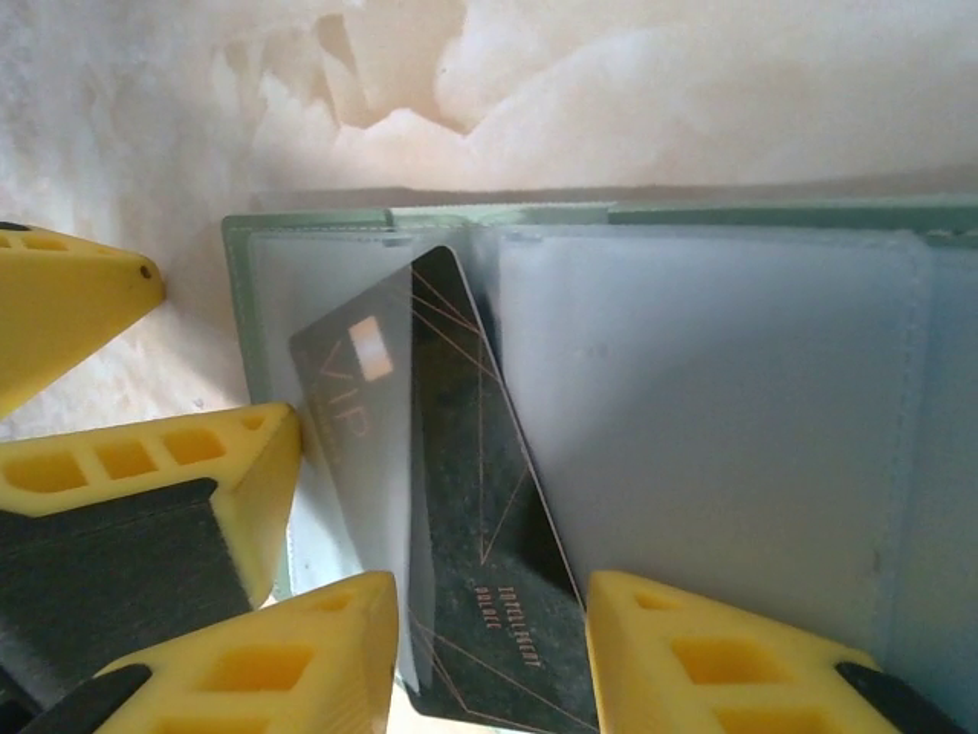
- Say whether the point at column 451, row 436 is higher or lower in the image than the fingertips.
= higher
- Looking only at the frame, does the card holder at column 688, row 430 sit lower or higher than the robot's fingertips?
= higher
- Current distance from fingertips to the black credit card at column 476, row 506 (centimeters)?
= 1.9
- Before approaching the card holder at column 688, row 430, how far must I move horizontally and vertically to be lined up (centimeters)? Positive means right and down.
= (2.7, -2.8)
